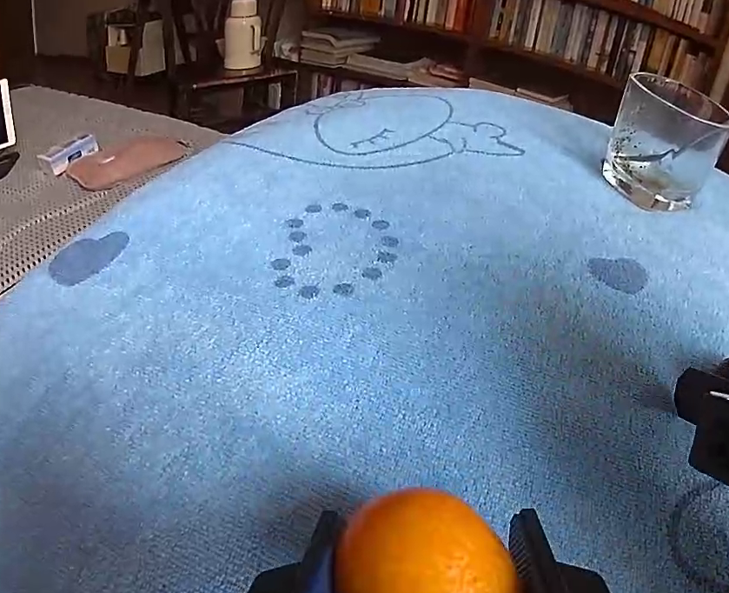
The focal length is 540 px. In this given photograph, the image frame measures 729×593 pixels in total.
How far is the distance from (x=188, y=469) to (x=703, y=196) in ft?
1.20

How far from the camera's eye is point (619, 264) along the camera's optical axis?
0.23 m

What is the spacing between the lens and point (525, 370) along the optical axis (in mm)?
177

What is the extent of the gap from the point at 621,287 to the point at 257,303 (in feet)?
0.51

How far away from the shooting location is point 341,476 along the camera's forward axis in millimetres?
141

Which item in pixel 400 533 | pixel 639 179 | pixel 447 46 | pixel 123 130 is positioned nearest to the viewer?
pixel 400 533

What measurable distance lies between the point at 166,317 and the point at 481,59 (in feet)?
6.23

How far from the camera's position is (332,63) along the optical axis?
2.05 meters

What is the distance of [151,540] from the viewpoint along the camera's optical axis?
0.12 m

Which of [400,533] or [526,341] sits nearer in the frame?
[400,533]

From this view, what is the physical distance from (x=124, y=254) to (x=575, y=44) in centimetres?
177.6

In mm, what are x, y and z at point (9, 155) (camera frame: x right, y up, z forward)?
(-904, 395, 1113)

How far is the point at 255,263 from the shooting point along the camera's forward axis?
206 mm

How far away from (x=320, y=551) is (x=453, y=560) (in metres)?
0.03

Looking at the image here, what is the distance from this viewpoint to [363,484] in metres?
0.14

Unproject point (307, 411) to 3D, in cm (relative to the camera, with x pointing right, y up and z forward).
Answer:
(-1.7, -3.4, 15.6)

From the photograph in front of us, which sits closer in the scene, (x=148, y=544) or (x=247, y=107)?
(x=148, y=544)

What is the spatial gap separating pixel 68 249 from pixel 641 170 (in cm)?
32.0

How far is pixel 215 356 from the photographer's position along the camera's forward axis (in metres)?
0.17

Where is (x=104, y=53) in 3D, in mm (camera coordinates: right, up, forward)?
(-1728, 1654, 2977)

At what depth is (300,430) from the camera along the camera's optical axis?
151mm

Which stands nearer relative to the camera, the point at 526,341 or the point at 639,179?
the point at 526,341

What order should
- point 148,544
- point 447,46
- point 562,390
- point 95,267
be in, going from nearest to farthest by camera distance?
point 148,544 → point 562,390 → point 95,267 → point 447,46
